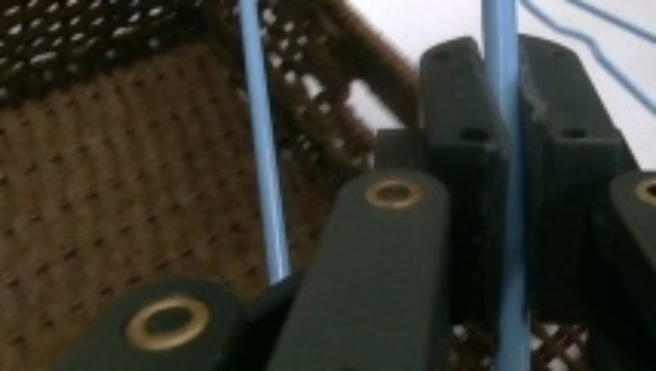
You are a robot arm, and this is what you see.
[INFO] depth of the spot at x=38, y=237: 12.7 inches
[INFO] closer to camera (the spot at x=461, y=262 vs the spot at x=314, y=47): the spot at x=461, y=262
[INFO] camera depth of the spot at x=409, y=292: 2.5 inches
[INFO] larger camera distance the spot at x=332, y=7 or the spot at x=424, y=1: the spot at x=424, y=1
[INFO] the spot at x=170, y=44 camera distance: 15.7 inches
